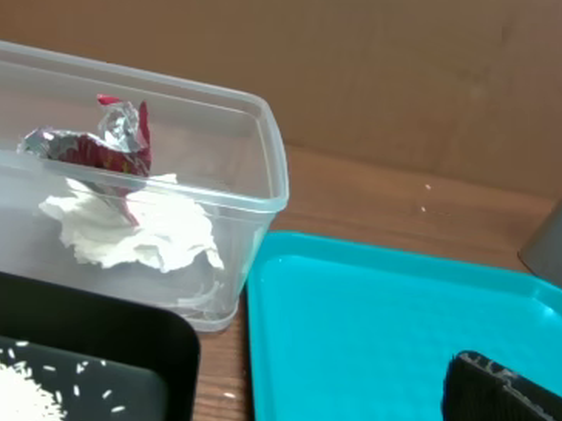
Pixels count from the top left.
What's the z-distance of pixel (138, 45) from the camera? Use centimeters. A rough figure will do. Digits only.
54
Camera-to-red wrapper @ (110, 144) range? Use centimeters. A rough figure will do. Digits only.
24
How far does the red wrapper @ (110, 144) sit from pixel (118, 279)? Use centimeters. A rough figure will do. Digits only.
10
